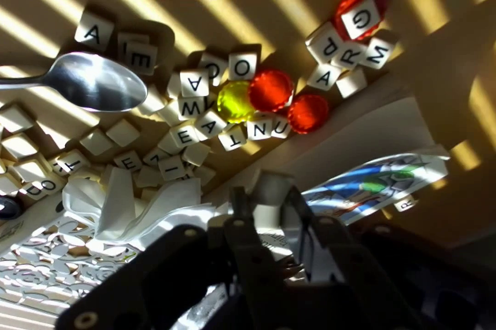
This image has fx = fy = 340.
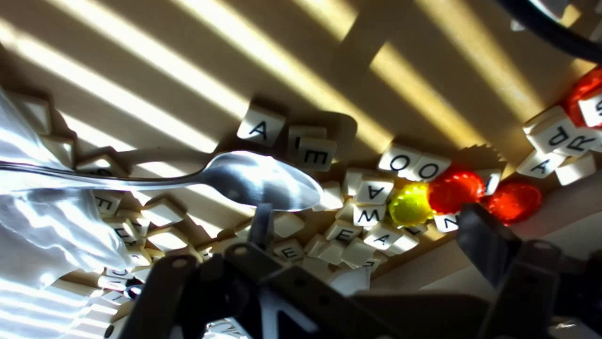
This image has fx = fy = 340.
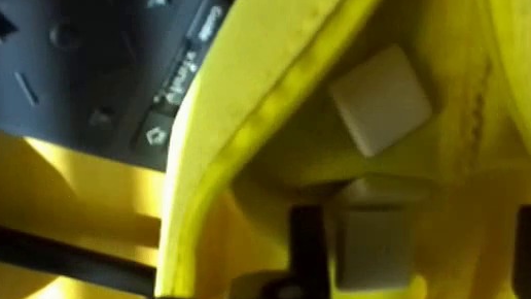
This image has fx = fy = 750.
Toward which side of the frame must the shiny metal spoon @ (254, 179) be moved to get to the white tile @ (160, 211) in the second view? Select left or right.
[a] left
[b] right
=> [a] left
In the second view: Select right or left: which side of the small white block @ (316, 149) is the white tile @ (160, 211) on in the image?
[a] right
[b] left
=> [b] left
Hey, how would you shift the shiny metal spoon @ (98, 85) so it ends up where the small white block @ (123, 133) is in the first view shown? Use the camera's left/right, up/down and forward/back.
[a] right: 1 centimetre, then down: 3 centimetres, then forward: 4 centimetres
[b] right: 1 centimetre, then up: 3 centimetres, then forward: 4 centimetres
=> [a] right: 1 centimetre, then down: 3 centimetres, then forward: 4 centimetres
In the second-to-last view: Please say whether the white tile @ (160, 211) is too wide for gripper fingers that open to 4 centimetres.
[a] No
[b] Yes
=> [a] No
